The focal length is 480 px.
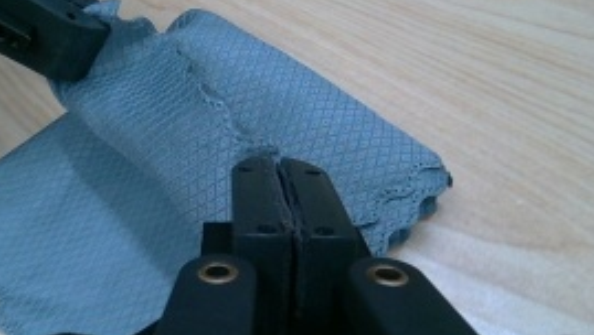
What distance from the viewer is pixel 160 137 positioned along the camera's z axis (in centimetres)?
12.0

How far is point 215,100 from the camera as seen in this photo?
122 mm

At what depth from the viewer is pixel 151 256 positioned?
13.8 centimetres

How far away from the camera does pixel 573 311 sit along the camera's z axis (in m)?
0.14

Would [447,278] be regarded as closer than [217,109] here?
No

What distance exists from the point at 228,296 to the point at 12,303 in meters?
0.11

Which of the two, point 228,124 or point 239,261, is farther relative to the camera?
point 228,124

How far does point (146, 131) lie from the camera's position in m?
0.12

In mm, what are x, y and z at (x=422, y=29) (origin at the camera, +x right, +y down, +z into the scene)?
(50, -56, 206)

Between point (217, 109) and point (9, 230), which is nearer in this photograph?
point (217, 109)

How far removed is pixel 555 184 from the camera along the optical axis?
162mm

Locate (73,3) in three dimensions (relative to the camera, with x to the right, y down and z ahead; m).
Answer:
(-0.066, -0.049, 0.136)

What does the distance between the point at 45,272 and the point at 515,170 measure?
6.09 inches

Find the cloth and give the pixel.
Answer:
[133,173]

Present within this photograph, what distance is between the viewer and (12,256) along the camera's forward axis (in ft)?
0.48

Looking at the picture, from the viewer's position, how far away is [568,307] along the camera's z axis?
13.9 centimetres

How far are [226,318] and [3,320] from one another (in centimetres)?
11.3
